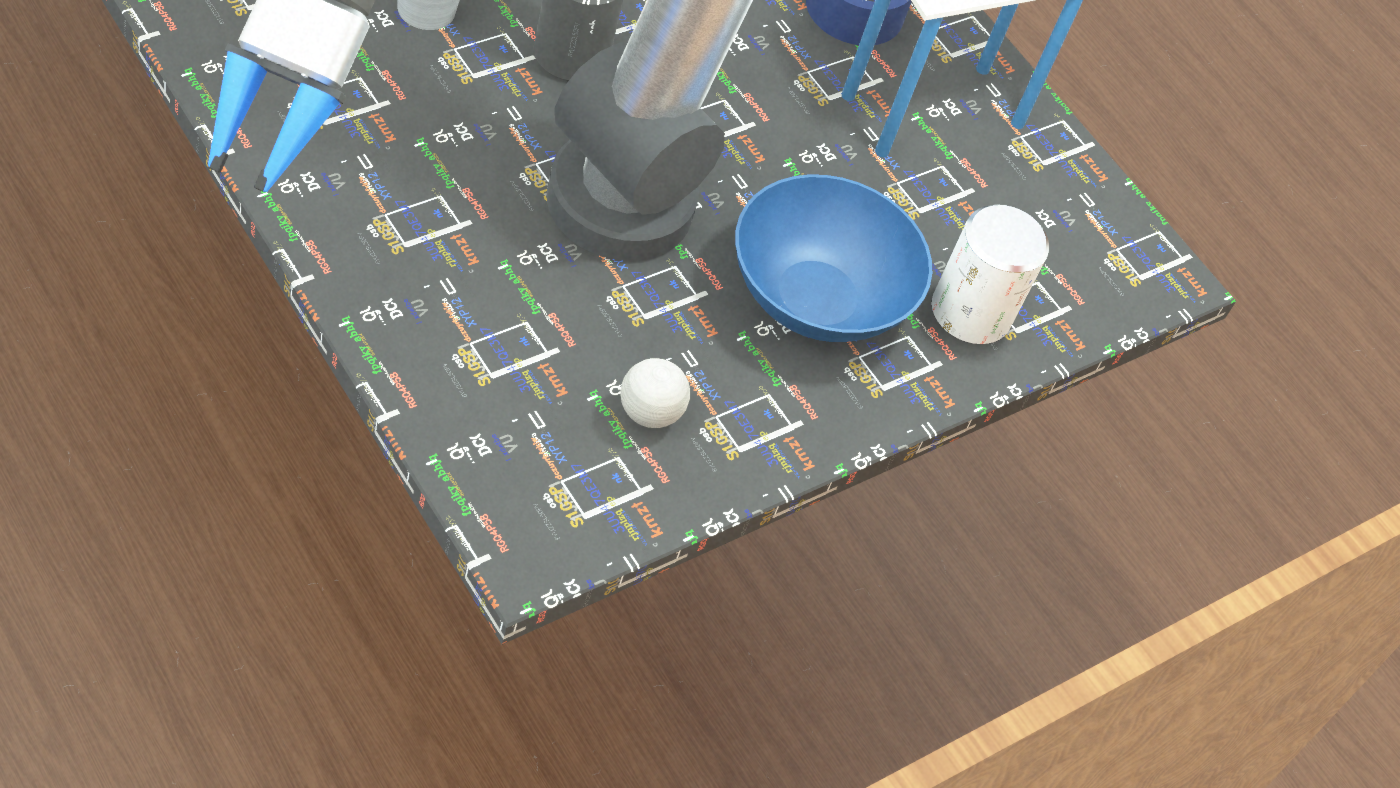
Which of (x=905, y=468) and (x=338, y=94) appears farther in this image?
(x=905, y=468)

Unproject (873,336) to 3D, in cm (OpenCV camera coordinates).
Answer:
(14.7, -4.9, 182.4)

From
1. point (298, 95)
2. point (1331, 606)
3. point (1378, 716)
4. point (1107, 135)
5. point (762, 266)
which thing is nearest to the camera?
point (298, 95)

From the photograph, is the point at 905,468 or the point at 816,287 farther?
the point at 905,468

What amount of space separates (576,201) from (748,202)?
0.15 m

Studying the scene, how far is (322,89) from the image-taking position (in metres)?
1.48

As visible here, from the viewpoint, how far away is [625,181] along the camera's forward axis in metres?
1.78

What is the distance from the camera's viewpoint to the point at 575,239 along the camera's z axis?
6.097 ft

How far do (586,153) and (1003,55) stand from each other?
51.2 cm

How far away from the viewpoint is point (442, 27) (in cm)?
198.5

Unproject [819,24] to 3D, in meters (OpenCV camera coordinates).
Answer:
(0.116, -0.358, 2.084)

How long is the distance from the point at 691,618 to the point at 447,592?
0.895 ft

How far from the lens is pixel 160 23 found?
1.92m

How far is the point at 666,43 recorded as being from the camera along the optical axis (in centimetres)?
172.0

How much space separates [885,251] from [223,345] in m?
0.93

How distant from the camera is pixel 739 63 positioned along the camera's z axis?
6.678ft

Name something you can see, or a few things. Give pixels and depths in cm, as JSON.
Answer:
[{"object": "ball", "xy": [655, 393], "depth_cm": 172.6}, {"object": "can", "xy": [989, 274], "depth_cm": 181.2}]

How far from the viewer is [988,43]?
2065mm
